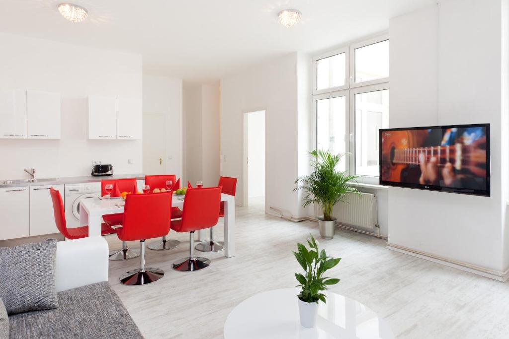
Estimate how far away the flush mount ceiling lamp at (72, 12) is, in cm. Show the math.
Edge pixels: (57, 6), (87, 17)
Physical size ≈ 36.7 cm
Size in the image = √((87 - 57)² + (17 - 6)²) = 32 px
Focal length ≈ 320 px
Distance = focal length × physical size / size in the image = 320 × 36.7 / 32 = 367.0 cm
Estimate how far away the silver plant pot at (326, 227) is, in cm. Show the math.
Edge pixels: (323, 216), (323, 238)
Physical size ≈ 32.1 cm
Size in the image = 238 - 216 = 22 px
Distance = focal length × physical size / size in the image = 320 × 32.1 / 22 = 466.9 cm
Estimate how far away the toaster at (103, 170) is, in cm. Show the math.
Edge pixels: (91, 171), (113, 171)
Physical size ≈ 35.9 cm
Size in the image = 113 - 91 = 22 px
Distance = focal length × physical size / size in the image = 320 × 35.9 / 22 = 522.2 cm
